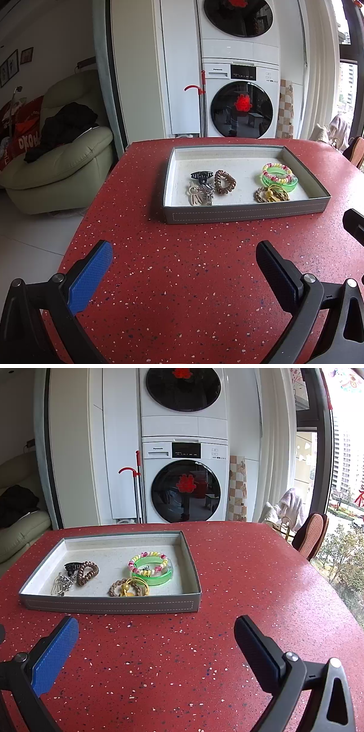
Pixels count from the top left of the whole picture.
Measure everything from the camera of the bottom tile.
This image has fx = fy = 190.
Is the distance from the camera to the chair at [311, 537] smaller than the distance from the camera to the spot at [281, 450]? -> yes
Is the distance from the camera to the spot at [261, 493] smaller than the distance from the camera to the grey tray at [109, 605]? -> no
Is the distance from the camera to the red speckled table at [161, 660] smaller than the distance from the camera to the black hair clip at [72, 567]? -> yes
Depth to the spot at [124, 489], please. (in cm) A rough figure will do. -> about 125 cm
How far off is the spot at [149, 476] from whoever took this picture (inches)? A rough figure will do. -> about 47 in
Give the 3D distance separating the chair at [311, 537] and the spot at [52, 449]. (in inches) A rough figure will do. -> about 57 in
